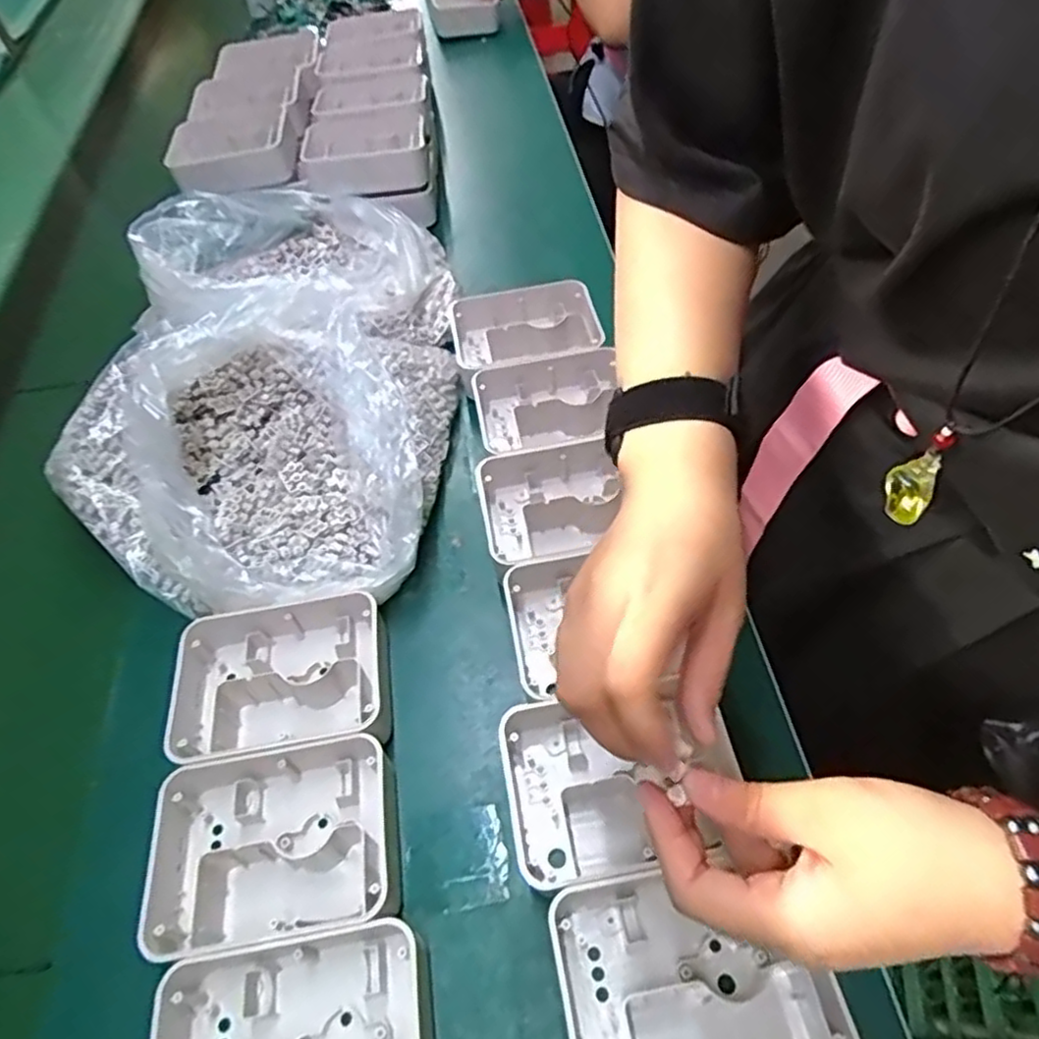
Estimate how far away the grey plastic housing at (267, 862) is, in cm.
39.4
